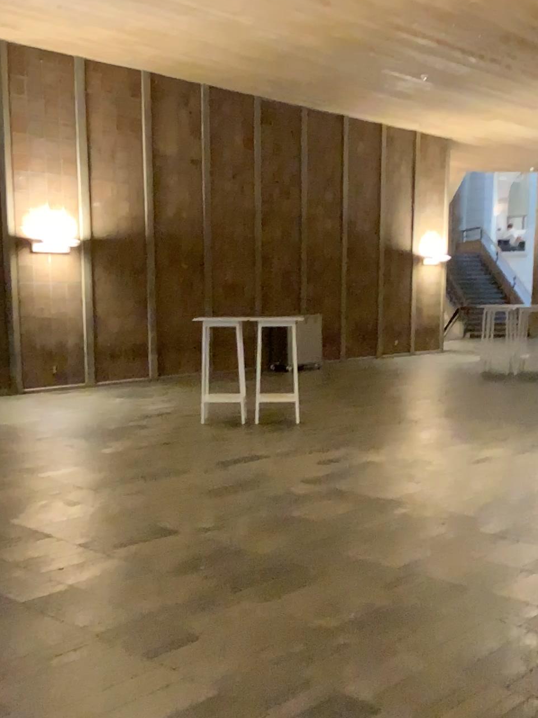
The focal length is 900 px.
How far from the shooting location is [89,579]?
4.53 meters

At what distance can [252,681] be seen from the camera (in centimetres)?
343

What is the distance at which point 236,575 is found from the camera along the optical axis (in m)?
4.60

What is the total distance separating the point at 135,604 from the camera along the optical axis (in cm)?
420

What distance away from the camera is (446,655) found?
364 centimetres

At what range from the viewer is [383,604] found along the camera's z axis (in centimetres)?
422
